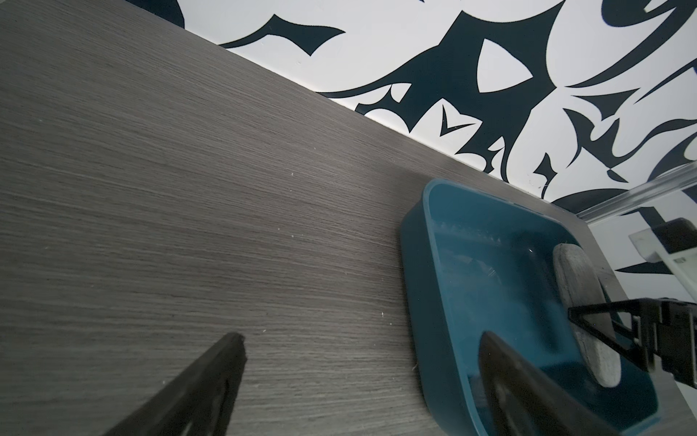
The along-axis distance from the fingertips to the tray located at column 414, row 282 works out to 135 mm.
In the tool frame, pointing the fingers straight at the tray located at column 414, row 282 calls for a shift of 65 mm to the right and 90 mm down.
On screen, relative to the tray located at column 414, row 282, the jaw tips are lower.
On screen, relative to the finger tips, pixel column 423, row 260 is higher.
